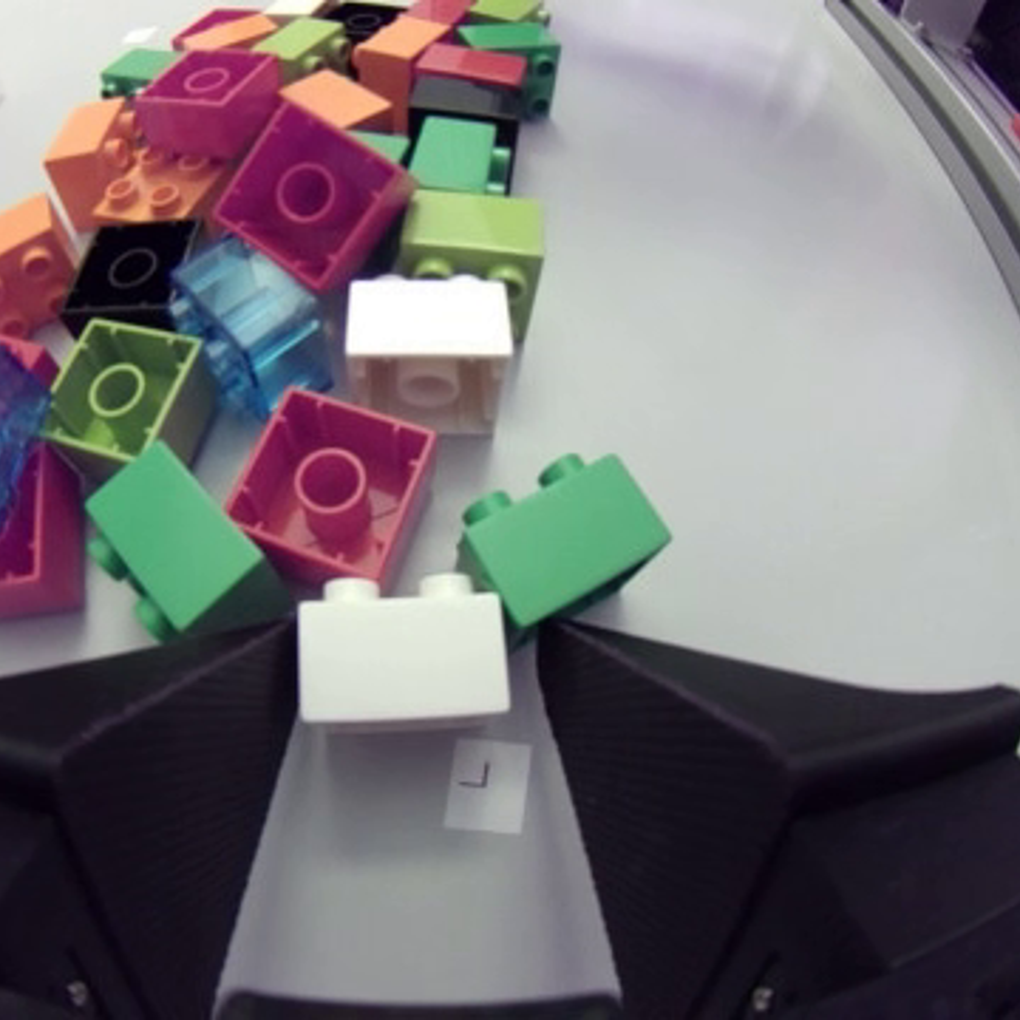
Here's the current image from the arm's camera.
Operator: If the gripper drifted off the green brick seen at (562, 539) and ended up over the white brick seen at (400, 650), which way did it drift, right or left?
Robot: left
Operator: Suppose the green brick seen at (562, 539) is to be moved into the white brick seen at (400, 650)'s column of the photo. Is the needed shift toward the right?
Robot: no
